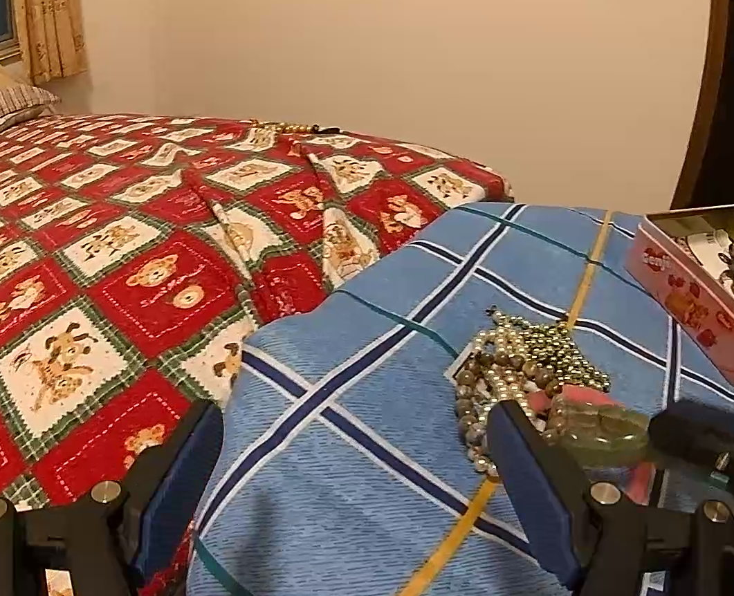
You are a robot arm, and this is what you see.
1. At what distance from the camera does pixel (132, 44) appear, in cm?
158.1
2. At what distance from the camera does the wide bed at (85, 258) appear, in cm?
27.9
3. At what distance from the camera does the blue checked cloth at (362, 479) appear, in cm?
14.9
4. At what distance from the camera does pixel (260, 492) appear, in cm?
14.2
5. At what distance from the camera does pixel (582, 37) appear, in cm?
95.7
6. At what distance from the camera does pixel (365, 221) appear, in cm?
34.6
